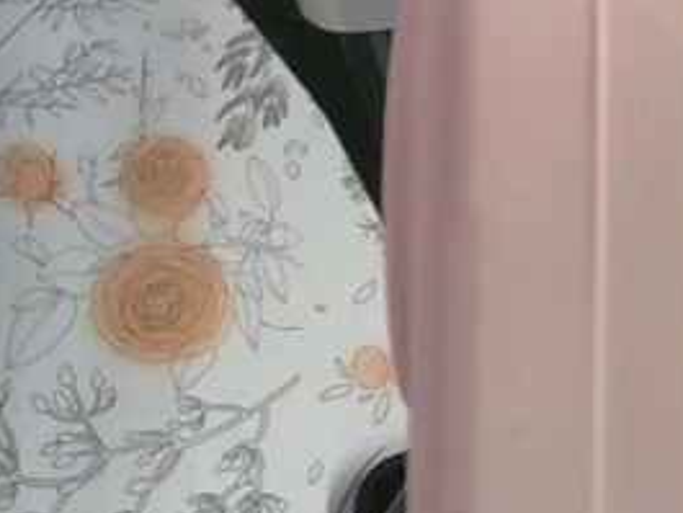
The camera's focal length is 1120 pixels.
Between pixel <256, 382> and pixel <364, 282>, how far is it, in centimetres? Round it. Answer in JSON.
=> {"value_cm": 5}
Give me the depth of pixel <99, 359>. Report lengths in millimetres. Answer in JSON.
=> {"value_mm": 340}
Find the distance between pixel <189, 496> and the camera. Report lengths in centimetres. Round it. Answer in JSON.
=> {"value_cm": 33}
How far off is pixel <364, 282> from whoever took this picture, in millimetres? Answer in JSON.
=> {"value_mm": 362}
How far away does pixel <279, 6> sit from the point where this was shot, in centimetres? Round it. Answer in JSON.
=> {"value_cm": 17}
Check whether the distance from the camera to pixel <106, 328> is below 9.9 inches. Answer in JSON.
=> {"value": false}
